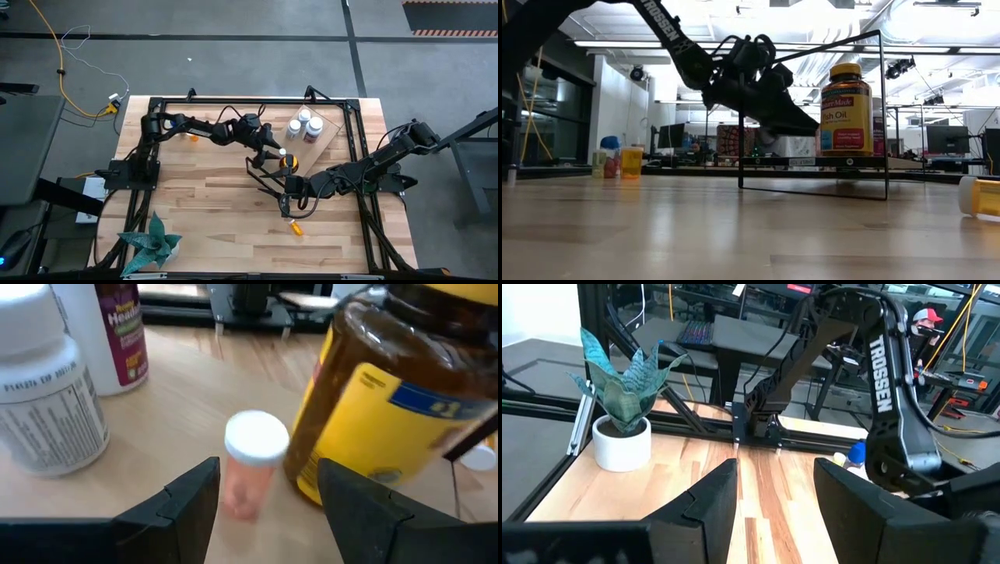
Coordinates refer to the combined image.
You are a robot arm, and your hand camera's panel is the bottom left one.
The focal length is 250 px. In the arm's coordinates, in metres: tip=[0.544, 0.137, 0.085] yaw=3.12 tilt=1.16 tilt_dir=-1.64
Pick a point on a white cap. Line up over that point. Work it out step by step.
White cap: at (257, 435)
Going straight down, the gripper lands at: (273, 469)
Offset right in the picture ~ -0.009 m
Offset up in the picture ~ 0.011 m
Picture right, in the arm's axes = (cos(yaw), sin(yaw)) = (cos(3.12), sin(3.12)) = (-1.000, 0.022)
Picture up, in the arm's axes = (-sin(yaw), cos(yaw)) = (-0.022, -1.000)
Move = offset right * picture right + offset up * picture up = -0.009 * (-1.000, 0.022) + 0.011 * (-0.022, -1.000) = (0.009, -0.011) m
Target = tip + move = (0.544, 0.137) + (0.009, -0.011) = (0.553, 0.126) m
Length of the move = sqrt(0.009**2 + (-0.011)**2) = 0.014 m
Lined up already (within 0.02 m)? 0.014 < 0.02, so yes
